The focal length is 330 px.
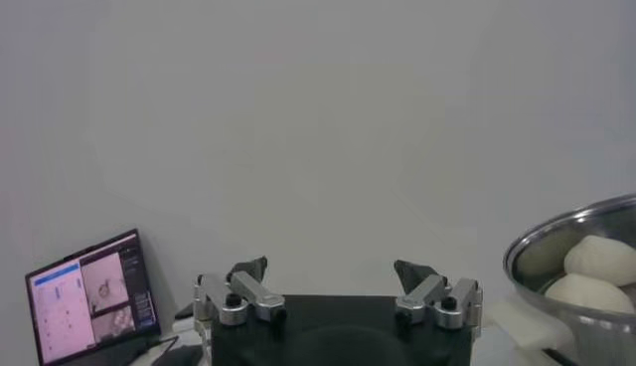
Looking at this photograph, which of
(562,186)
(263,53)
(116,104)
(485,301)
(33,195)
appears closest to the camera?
(562,186)

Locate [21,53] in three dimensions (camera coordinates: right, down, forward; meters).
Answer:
(-0.746, -0.327, 0.811)

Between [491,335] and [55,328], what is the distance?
39.31 inches

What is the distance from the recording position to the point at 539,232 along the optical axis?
17.83 inches

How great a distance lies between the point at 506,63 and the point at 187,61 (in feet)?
2.158

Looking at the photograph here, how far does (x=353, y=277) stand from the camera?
0.691 metres

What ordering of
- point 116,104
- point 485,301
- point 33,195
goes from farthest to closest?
point 33,195 > point 116,104 > point 485,301

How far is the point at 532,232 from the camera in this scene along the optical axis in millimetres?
454

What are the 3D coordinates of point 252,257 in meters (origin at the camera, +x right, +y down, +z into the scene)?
(-0.150, 0.162, 0.733)

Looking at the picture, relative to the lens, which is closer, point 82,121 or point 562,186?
point 562,186

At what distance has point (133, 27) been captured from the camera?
0.751 meters

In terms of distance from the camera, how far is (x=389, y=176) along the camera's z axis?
66.2 cm

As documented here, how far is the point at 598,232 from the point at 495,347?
274 millimetres

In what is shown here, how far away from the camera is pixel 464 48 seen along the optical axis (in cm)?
61.1

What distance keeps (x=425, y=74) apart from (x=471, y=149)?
170mm

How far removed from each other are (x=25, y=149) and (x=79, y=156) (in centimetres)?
16.6

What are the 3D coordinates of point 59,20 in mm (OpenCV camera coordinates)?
(-631, -396, 784)

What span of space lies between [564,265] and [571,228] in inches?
2.06

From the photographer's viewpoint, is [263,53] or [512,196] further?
[263,53]

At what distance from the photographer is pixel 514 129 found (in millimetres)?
604

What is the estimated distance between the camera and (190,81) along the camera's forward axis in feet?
2.406

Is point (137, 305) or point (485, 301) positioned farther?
point (137, 305)

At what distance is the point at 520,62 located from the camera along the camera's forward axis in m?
0.590
